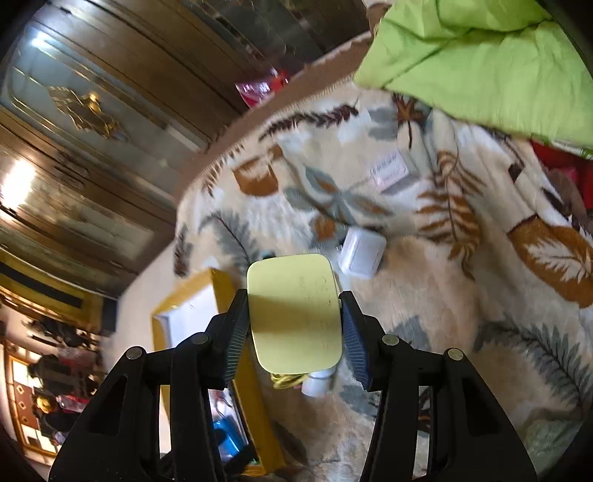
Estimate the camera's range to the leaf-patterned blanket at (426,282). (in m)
0.20m

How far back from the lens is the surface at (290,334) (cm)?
11cm

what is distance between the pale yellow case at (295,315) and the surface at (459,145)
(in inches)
11in

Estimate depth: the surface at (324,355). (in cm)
11cm

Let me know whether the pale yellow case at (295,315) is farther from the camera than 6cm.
yep

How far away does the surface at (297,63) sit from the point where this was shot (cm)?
75cm

